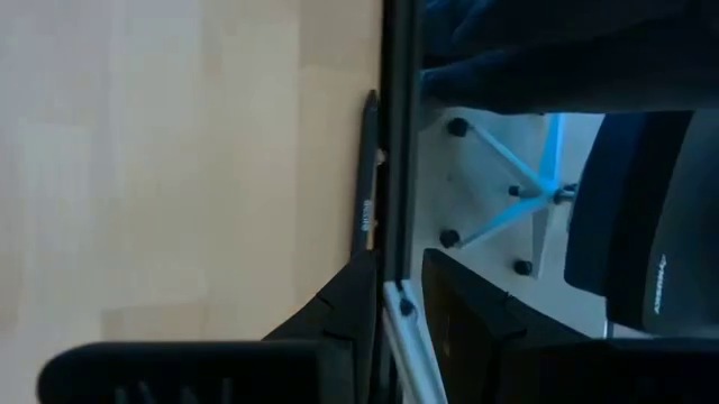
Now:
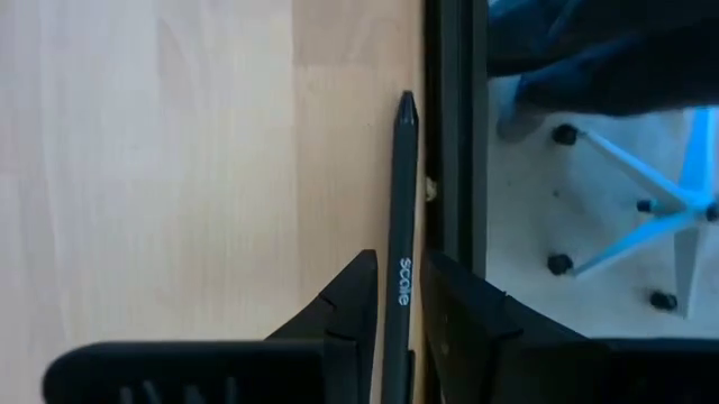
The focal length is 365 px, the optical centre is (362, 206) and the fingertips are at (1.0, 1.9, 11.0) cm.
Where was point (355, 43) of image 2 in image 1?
[339, 48]
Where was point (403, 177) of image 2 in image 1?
[367, 162]
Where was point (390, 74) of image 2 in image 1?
[360, 77]
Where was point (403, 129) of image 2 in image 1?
[369, 116]
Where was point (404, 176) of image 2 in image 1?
[367, 161]
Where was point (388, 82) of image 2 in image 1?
[358, 83]
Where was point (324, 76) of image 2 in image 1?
[316, 77]
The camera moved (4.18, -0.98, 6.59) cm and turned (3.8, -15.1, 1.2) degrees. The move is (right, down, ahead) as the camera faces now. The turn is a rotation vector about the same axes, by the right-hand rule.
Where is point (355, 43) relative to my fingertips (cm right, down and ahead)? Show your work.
Same point in image 1: (339, 48)
Lens distortion: small
With the camera's turn undone = (339, 48) rotated by (-3.8, 15.1, -1.2) degrees = (433, 73)
Shift in x = 433 - 355 = 78 px
Pixels from centre = 433 - 362 = 71 px
Depth = (focal length * move right - pixels from centre * move ahead) / shift = (365 * 4.18 - 71 * 6.59) / 78 = (1525.7 - 467.89) / 78 = 1057.81 / 78 = 13.6 cm
Right of the camera = (x - centre x) * depth / focal length = (355 - 362) * 13.6 / 365 = -0.3 cm
Down from the camera = (y - centre y) * depth / focal length = (43 - 206) * 13.6 / 365 = -6.1 cm
Offset = (right, down, depth) - fingertips = (-0.3, -6.1, 13.6) - (1.0, 1.9, 11.0) = (-1.3, -8.0, 2.6) cm
Is that point where the fingertips would close? no
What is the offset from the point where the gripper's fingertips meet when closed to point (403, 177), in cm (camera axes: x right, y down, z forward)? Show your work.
Same point in image 1: (367, 162)
Lens distortion: small
With the camera's turn undone = (367, 162) rotated by (-3.8, 15.1, -1.2) degrees = (465, 184)
Shift in x = 465 - 403 = 62 px
Pixels from centre = 465 - 362 = 103 px
Depth = (focal length * move right - pixels from centre * move ahead) / shift = (365 * 4.18 - 103 * 6.59) / 62 = (1525.7 - 678.77) / 62 = 846.93 / 62 = 13.7 cm
Right of the camera = (x - centre x) * depth / focal length = (403 - 362) * 13.7 / 365 = 1.5 cm
Down from the camera = (y - centre y) * depth / focal length = (177 - 206) * 13.7 / 365 = -1.1 cm
Offset = (right, down, depth) - fingertips = (1.5, -1.1, 13.7) - (1.0, 1.9, 11.0) = (0.5, -3.0, 2.7) cm
Is that point where the fingertips would close? no
